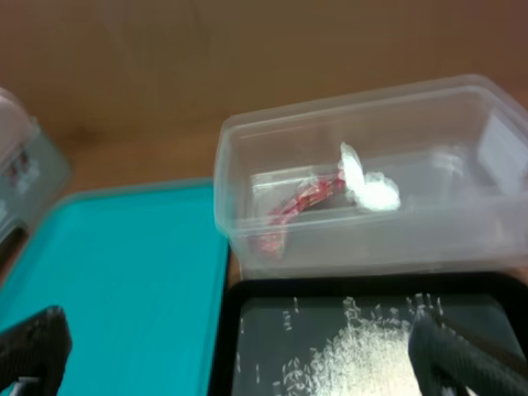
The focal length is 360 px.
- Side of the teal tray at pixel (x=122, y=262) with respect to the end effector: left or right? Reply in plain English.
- Relative to the end effector, the teal tray at pixel (x=122, y=262) falls on the left.
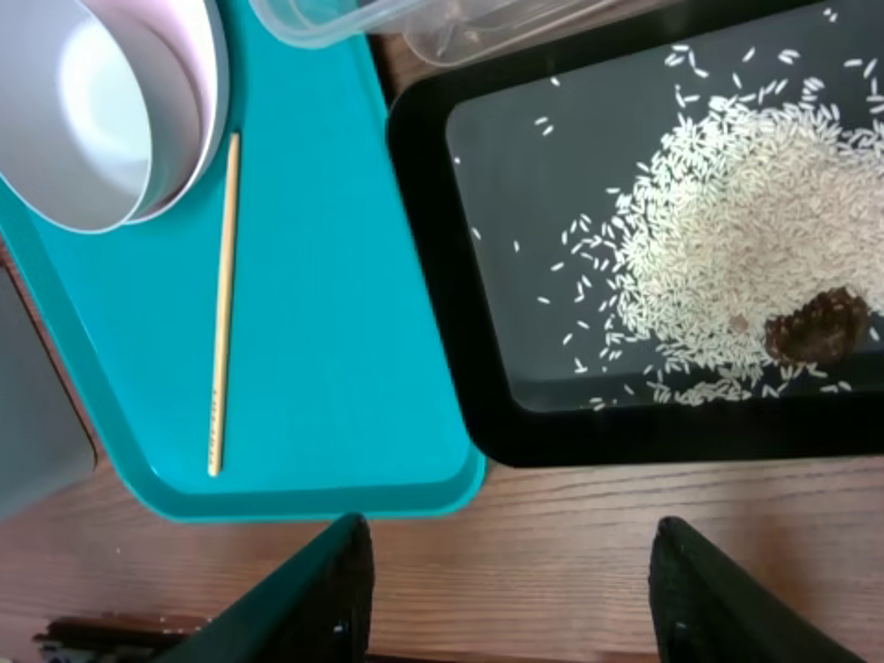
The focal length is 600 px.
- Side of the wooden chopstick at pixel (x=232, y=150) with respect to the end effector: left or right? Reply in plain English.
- Relative to the end effector, the wooden chopstick at pixel (x=232, y=150) falls on the left.
